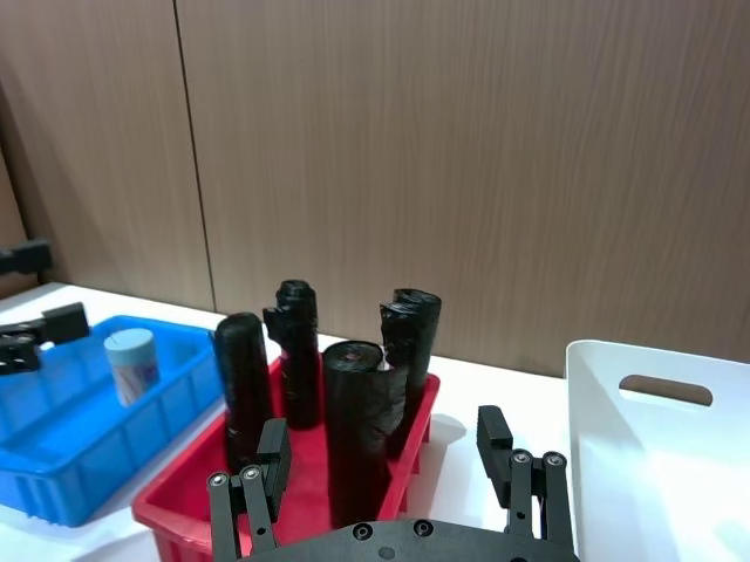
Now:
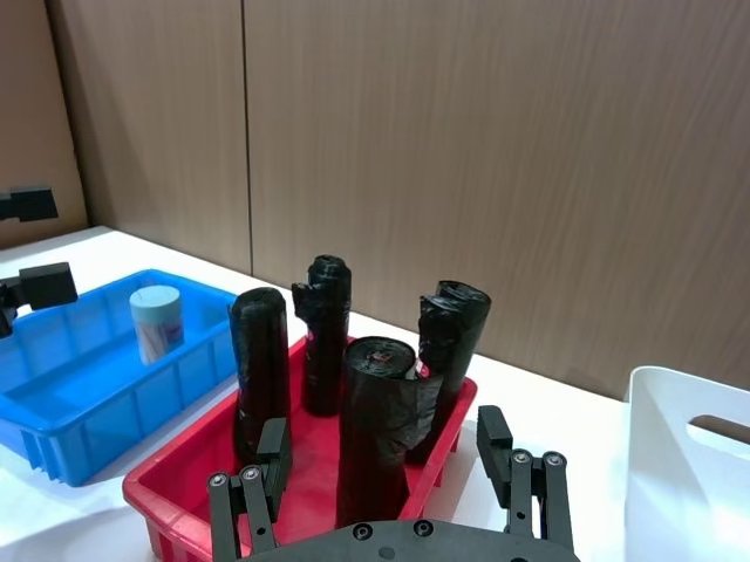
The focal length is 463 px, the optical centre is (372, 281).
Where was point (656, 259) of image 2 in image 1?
[576, 250]
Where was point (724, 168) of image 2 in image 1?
[616, 168]
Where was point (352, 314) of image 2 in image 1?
[319, 331]
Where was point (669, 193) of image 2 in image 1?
[577, 193]
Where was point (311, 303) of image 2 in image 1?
[282, 325]
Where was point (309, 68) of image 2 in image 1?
[252, 113]
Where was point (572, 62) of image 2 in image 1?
[482, 91]
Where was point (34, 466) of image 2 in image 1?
[30, 515]
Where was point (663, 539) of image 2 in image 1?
[612, 485]
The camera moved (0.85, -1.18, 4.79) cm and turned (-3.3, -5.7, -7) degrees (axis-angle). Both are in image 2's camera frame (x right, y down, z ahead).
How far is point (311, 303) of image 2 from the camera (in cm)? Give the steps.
Match in image 1: (282, 325)
Lens distortion: small
Without the rotation = (282, 325) rotated by (3.3, 5.7, 7) degrees = (326, 290)
Parallax in x = 326 - 311 = 15 px
Pixels from centre = 326 - 372 = -46 px
Depth = (focal length * move right - pixels from centre * move ahead) / parallax = (463 * 0.85 - (-46) * 4.79) / 15 = (393.55 - (-220.34)) / 15 = 613.89 / 15 = 40.9 cm
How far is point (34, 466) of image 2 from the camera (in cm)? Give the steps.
Match in image 1: (30, 515)
Lens distortion: small
Without the rotation = (30, 515) rotated by (3.3, 5.7, 7) degrees = (82, 432)
Parallax in x = 82 - 34 = 48 px
Pixels from centre = 82 - 372 = -290 px
Depth = (focal length * move right - pixels from centre * move ahead) / parallax = (463 * 0.85 - (-290) * 4.79) / 48 = (393.55 - (-1389.1)) / 48 = 1782.65 / 48 = 37.1 cm
